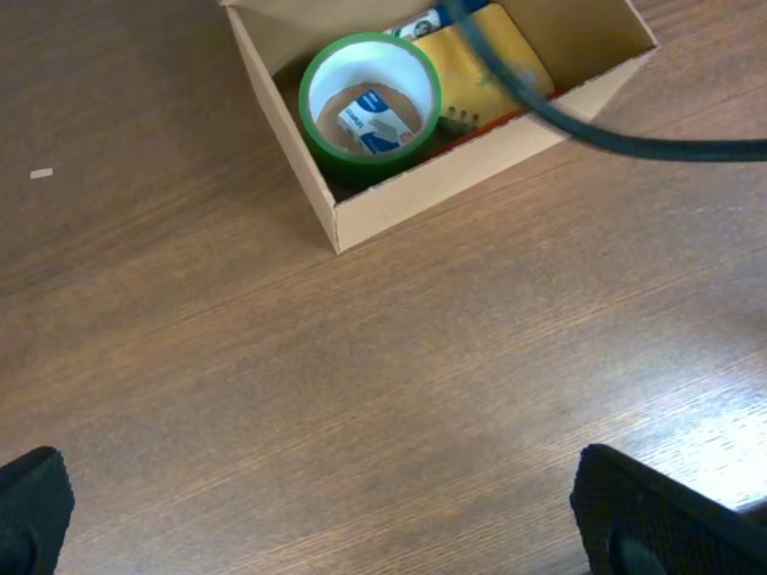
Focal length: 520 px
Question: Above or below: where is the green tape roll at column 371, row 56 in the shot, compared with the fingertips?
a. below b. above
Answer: b

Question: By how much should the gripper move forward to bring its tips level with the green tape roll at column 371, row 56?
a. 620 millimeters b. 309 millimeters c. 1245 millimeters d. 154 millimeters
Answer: b

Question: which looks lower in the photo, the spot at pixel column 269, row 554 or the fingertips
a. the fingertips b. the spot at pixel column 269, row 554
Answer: b

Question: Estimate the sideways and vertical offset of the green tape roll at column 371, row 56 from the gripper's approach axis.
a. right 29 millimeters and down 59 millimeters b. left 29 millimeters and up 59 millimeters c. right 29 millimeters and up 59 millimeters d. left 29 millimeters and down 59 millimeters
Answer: c

